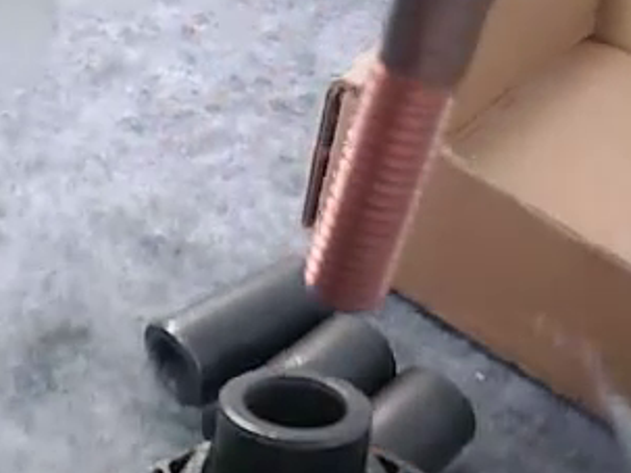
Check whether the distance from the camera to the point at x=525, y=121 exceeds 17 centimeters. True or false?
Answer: true
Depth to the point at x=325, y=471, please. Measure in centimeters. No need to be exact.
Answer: 11 centimeters
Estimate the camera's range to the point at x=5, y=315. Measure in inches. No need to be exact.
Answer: 8 inches
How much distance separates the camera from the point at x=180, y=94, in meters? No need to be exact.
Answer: 0.26 meters
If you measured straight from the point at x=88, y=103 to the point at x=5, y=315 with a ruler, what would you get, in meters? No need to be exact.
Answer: 0.08 meters
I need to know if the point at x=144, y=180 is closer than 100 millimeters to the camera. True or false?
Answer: false
